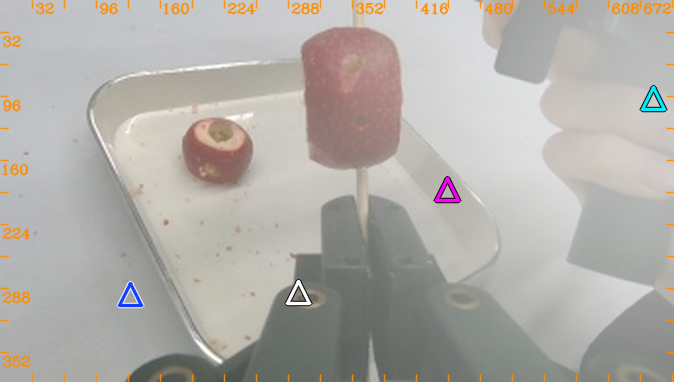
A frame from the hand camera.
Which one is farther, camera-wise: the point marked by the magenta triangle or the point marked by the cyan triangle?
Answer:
the point marked by the magenta triangle
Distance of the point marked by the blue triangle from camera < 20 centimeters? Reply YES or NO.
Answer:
YES
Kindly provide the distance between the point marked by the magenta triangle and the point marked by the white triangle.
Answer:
16.4 centimeters
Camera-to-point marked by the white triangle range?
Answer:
7.1 centimeters
